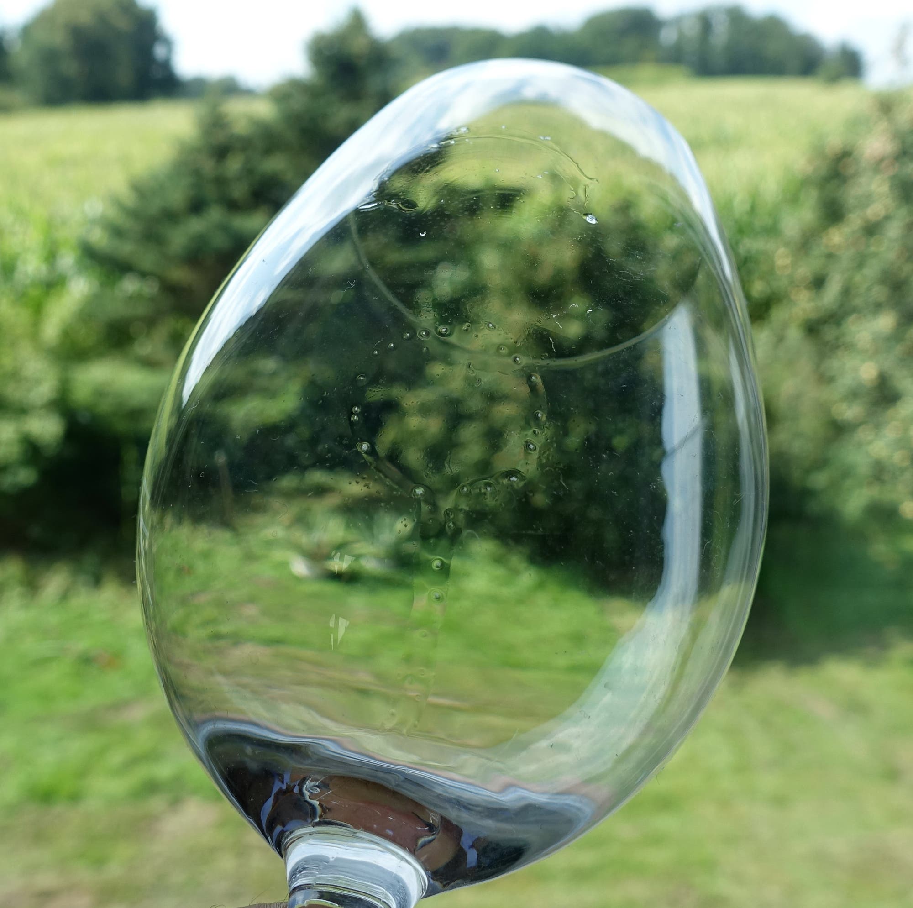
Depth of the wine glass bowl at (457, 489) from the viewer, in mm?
Its depth is about 207 millimetres.
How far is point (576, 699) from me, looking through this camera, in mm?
Its depth is about 207 millimetres.
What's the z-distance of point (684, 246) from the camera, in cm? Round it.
Looks like 21 centimetres.
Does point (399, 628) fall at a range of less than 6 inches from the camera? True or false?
false
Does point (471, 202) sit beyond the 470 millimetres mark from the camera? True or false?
false
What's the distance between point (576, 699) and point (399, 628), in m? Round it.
~0.03 metres
